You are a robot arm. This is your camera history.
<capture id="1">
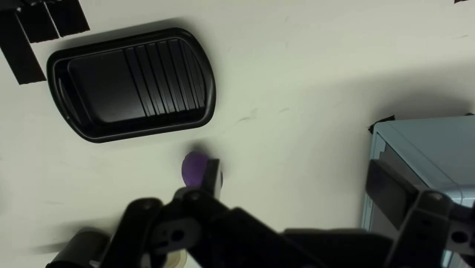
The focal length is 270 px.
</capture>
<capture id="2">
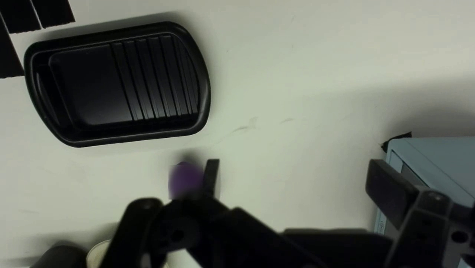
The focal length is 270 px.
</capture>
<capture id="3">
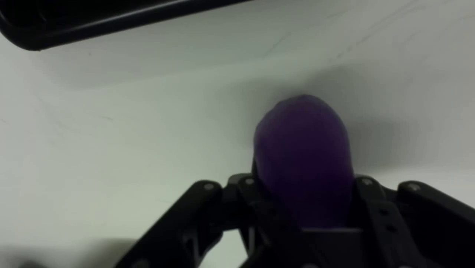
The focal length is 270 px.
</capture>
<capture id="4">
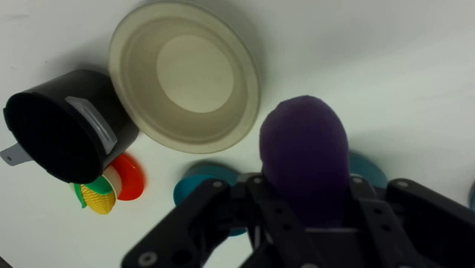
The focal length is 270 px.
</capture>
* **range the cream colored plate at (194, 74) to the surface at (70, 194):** 13.8 inches
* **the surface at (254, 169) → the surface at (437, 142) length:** 9.4 inches
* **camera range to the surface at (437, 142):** 10.9 inches
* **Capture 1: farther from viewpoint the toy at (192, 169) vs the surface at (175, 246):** The toy at (192, 169)
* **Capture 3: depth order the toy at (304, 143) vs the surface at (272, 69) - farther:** The surface at (272, 69)
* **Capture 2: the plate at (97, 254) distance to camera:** 19.2 inches
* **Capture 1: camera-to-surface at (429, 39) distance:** 15.5 inches
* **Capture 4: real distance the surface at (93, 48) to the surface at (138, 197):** 8.5 inches
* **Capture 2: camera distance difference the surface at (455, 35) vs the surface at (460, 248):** 9.1 inches
